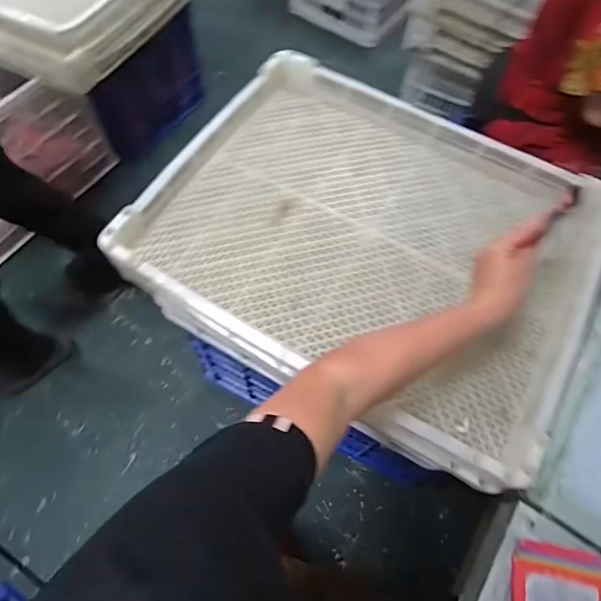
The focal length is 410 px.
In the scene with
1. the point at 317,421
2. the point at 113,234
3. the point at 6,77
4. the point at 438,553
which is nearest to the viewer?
the point at 317,421

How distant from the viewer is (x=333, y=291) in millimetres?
626

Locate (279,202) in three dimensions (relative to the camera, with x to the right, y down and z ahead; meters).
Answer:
(-0.034, -0.159, 0.693)

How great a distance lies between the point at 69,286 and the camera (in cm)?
131.0

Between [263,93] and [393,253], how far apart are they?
39.0cm

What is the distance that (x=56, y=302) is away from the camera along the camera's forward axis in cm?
128.4

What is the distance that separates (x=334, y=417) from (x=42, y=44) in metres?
1.321

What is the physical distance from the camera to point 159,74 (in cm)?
153.2

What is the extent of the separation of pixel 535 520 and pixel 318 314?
1.270ft

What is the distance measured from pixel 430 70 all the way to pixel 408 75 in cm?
7.6

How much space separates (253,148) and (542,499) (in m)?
0.689

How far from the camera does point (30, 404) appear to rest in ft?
3.821

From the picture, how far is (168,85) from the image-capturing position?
1.572 m

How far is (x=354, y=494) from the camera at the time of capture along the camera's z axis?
1.085 m

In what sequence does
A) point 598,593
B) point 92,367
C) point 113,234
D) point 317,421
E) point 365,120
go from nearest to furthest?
point 317,421, point 598,593, point 113,234, point 365,120, point 92,367

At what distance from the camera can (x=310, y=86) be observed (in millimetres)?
785

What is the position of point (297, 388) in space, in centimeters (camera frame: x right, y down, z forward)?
(-0.3, 7.9, 36.0)

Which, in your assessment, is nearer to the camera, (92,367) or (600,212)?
(600,212)

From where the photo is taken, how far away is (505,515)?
1.750 ft

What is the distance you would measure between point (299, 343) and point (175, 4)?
4.160 feet

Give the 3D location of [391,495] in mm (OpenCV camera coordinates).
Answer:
(242, 521, 1075)

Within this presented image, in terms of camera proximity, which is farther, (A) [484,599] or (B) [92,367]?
(B) [92,367]

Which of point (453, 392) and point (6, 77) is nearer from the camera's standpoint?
point (453, 392)
